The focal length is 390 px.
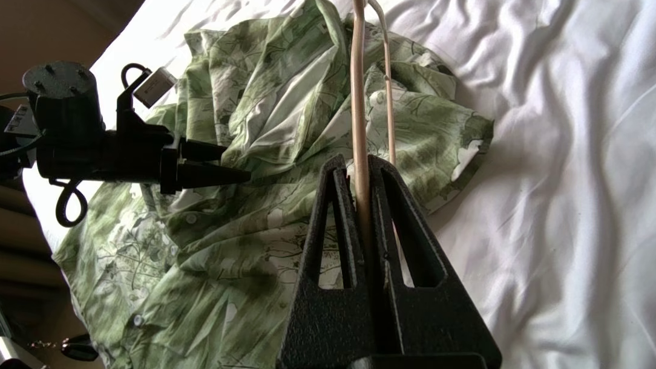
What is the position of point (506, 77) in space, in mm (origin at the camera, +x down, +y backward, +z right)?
(-104, -375, 173)

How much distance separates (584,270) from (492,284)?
0.220 ft

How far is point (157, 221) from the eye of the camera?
541mm

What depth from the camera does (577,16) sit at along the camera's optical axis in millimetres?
368

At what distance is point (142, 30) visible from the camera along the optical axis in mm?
782

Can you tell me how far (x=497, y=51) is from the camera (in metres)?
0.391

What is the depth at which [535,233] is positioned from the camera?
317 mm

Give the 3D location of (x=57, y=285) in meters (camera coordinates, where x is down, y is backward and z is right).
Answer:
(0.365, -1.403, -0.980)

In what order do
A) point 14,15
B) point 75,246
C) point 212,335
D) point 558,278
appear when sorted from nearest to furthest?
point 558,278
point 212,335
point 75,246
point 14,15

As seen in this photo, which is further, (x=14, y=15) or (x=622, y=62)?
(x=14, y=15)

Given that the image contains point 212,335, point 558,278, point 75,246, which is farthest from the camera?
point 75,246

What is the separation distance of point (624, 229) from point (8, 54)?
166.2cm

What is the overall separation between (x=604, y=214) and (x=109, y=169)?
0.445m

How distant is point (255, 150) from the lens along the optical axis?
19.38 inches

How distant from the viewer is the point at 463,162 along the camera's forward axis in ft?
1.171

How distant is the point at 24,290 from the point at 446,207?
5.118ft

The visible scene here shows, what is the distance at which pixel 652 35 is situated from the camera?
32.9 cm

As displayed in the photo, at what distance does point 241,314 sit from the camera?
42.2cm

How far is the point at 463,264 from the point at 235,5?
57.9 centimetres

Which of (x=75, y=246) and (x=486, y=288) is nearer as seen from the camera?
(x=486, y=288)

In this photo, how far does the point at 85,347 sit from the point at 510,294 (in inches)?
26.89

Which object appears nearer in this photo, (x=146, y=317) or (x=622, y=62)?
(x=622, y=62)

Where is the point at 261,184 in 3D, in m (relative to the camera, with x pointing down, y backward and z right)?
(0.000, -0.472, -0.080)
